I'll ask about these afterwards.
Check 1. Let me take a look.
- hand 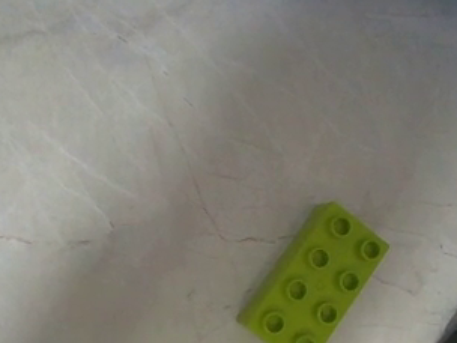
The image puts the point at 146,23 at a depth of 25.8 centimetres.
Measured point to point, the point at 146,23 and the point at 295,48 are 6.7 centimetres apart.
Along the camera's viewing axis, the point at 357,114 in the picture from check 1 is 27.4 centimetres out.
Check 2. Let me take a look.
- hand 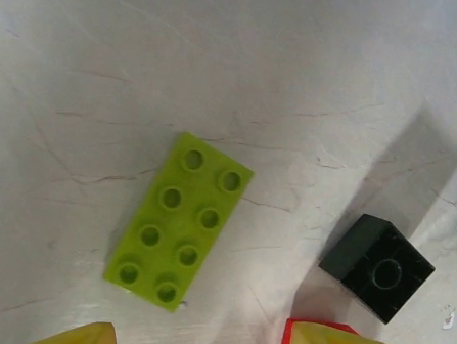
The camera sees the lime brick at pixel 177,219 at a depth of 14.8 centimetres.
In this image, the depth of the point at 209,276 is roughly 17.3 centimetres.
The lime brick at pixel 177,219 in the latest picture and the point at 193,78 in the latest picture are 5.8 centimetres apart.
